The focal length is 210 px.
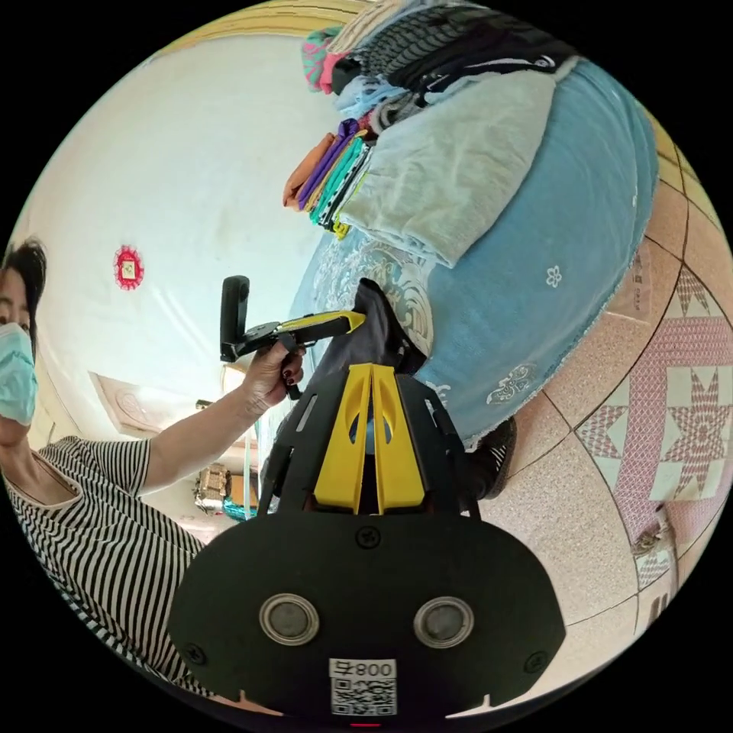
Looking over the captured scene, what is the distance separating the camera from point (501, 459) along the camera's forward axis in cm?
64.6

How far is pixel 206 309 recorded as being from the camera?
1.156 metres

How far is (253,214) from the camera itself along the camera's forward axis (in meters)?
0.862

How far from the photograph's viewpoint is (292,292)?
127.2 cm

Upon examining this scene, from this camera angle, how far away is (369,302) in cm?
38.0

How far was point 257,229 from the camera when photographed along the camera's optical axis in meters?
0.932

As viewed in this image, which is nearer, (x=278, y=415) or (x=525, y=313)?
(x=525, y=313)

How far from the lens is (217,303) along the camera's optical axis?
3.788 feet

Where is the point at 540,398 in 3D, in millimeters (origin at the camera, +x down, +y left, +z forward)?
(86, -619, 625)

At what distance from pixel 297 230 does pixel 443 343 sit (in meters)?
1.181

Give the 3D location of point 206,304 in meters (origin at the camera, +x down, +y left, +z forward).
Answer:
(-0.460, 1.072, 1.131)

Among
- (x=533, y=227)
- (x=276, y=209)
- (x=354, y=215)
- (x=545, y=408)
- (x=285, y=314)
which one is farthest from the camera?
(x=285, y=314)

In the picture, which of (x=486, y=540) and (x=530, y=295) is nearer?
(x=486, y=540)

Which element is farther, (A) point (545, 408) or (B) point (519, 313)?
(A) point (545, 408)

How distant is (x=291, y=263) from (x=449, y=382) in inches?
48.34

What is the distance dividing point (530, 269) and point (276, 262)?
129.9 cm

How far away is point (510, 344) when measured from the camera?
0.264m

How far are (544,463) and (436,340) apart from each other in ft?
2.316

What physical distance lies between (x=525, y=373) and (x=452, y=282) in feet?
0.819

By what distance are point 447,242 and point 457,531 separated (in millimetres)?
237

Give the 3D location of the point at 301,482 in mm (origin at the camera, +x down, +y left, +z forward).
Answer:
(35, 22, 62)

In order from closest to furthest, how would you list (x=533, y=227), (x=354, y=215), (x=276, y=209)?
(x=533, y=227) < (x=354, y=215) < (x=276, y=209)

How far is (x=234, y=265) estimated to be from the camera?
1029 mm
